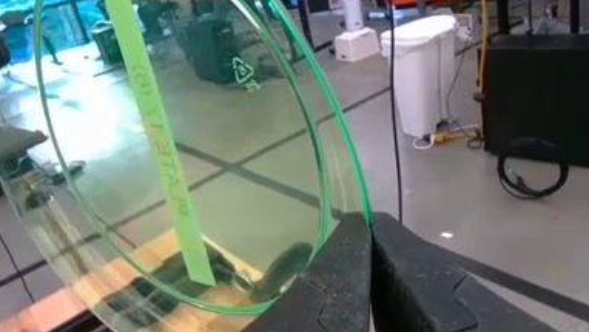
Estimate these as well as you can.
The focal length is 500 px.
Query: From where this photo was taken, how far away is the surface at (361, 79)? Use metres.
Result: I'd say 4.121m.
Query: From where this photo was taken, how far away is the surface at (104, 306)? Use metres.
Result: I'd say 0.187m.
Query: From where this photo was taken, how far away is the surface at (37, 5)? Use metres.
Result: I'd say 0.156m.
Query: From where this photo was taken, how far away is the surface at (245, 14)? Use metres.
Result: I'd say 0.118m.
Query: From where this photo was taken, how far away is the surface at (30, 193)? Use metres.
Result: I'd say 0.191m.
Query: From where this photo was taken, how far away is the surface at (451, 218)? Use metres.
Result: I'd say 2.128m.
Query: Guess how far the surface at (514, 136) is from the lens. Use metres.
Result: The surface at (514, 136) sits about 2.325m away.
